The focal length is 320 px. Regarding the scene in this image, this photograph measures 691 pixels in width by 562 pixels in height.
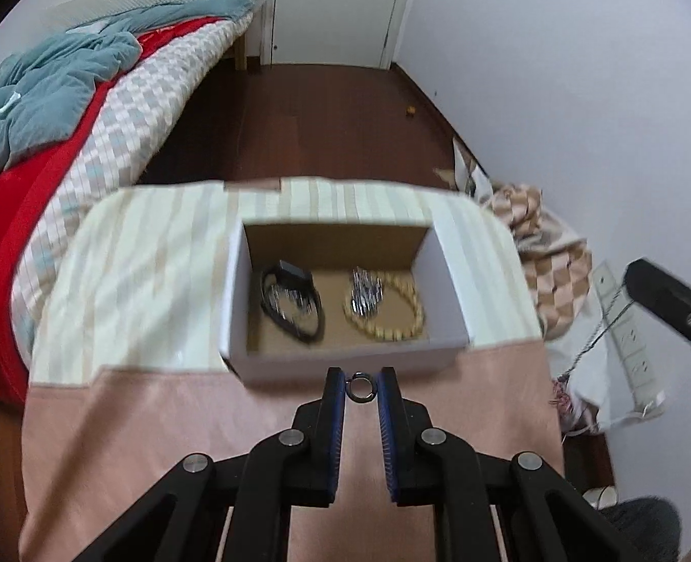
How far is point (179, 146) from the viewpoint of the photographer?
1.12m

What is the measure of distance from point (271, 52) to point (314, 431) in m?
2.37

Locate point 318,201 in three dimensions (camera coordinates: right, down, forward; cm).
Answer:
(-3.3, -9.5, 37.0)

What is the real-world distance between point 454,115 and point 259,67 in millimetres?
1359

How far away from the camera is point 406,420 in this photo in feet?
0.28

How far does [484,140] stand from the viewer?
3.712ft

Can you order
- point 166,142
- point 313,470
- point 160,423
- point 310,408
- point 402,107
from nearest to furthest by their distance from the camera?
1. point 313,470
2. point 310,408
3. point 160,423
4. point 166,142
5. point 402,107

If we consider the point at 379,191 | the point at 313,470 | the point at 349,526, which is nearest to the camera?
the point at 313,470

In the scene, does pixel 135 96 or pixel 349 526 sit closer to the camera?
pixel 349 526

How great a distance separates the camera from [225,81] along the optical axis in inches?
61.20

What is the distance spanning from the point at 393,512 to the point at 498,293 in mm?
260

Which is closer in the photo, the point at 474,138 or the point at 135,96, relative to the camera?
the point at 135,96

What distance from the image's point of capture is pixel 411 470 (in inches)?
2.73

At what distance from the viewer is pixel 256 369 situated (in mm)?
214

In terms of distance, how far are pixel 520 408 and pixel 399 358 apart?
0.16 m

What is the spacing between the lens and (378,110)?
148.5cm

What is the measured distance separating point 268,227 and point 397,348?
14.7cm

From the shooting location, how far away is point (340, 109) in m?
1.44

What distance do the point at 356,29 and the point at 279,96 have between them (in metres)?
0.87

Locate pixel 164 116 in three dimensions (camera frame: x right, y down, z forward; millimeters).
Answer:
(-382, -347, 513)

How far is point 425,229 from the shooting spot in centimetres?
28.5

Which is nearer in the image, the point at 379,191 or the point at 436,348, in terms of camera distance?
the point at 436,348

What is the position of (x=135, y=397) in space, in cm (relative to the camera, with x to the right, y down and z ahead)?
(-18.5, 9.8, 21.5)
